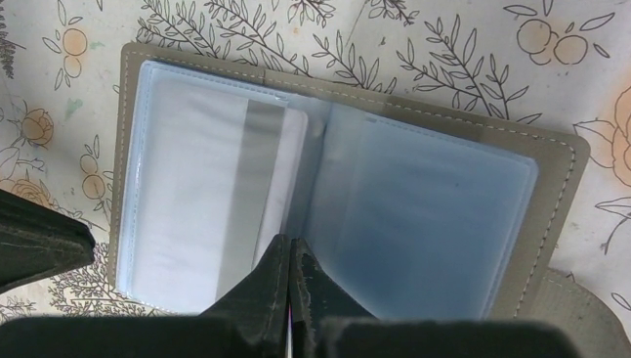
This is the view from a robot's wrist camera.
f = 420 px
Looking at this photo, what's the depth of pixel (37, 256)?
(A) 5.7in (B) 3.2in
(A)
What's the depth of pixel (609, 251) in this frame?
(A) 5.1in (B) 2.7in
(A)
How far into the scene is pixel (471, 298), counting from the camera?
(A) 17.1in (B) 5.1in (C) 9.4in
(B)
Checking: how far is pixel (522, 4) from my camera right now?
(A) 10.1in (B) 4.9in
(B)
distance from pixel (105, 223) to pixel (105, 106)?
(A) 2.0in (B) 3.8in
(A)
